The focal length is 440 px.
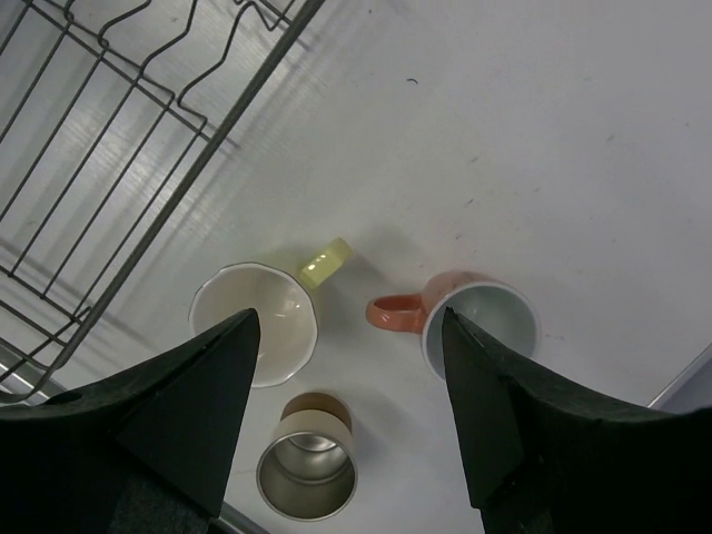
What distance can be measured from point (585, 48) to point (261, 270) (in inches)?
12.60

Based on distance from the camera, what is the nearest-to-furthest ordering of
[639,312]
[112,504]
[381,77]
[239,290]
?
1. [112,504]
2. [239,290]
3. [381,77]
4. [639,312]

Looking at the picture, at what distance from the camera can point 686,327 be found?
0.407 meters

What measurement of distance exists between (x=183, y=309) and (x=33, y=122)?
19.5 centimetres

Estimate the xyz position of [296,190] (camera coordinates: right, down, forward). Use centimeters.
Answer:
(-5.9, -6.3, 37.4)

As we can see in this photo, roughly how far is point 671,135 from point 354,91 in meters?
0.277

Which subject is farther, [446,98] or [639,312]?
[639,312]

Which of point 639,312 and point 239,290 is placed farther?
point 639,312

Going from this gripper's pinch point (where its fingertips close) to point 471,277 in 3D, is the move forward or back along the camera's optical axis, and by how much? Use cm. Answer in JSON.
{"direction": "forward", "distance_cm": 21.0}

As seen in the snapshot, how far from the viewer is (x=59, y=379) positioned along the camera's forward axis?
0.401m

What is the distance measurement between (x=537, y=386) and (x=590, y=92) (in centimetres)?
36.6

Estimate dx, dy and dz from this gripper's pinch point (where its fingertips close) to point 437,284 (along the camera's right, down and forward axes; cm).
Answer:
(6.5, -0.3, 21.0)

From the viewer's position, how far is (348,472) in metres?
0.359

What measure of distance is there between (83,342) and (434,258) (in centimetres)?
32.6

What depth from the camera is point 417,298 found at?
370 mm

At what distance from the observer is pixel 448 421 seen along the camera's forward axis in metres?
0.417

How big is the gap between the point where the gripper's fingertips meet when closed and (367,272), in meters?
0.240

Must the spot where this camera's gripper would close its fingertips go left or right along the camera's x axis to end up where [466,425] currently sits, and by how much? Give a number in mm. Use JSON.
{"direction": "right", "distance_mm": 31}

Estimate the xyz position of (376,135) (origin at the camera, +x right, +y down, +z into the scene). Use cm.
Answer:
(1.0, -10.9, 36.8)

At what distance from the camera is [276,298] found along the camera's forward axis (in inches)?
15.38

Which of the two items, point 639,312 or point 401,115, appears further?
point 639,312

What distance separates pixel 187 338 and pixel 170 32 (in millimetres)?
258

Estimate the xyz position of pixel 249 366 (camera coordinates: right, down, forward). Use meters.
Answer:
(-0.037, 0.032, 0.138)

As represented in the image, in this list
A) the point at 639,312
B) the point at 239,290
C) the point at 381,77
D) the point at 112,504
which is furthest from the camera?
the point at 639,312

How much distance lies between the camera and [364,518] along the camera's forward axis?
434 mm

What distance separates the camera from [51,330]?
1.281 ft

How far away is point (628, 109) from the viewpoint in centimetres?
37.0
